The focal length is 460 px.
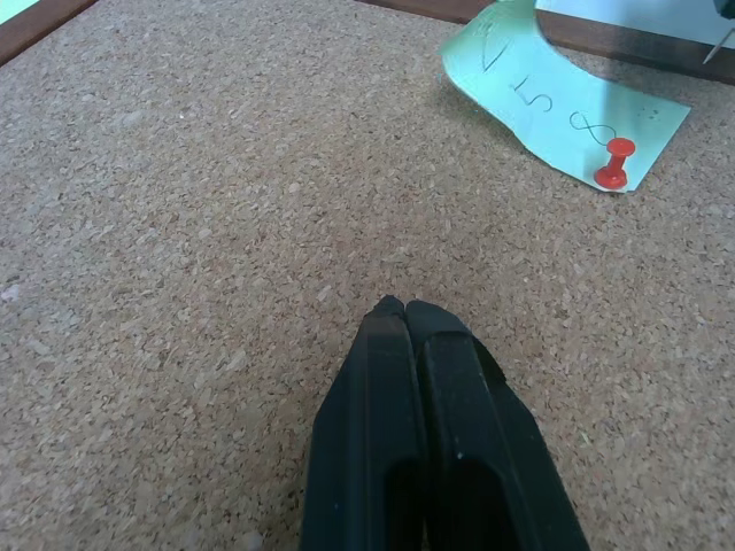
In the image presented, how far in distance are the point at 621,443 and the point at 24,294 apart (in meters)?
0.140

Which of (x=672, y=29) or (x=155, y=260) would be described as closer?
(x=155, y=260)

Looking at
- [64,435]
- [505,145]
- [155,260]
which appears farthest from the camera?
[505,145]

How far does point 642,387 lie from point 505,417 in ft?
0.169

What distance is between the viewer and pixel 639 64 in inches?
6.21

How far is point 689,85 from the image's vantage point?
0.497ft

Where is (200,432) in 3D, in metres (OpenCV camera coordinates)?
(-0.034, 0.032, 0.092)

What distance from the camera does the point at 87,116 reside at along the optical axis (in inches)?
5.73

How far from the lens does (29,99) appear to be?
5.94 inches

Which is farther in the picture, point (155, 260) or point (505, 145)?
point (505, 145)

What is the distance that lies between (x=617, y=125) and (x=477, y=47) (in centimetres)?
5.1

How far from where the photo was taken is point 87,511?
0.085 meters

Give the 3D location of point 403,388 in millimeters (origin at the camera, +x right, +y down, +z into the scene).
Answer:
(5, 16, 65)

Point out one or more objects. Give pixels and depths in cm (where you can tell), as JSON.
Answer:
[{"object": "red pushpin", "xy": [614, 161], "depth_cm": 12.3}, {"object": "thin needle", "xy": [718, 47]}]

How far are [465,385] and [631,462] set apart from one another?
49mm

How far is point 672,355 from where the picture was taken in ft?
0.331

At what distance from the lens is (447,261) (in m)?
0.115

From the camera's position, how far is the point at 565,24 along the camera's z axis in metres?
0.168
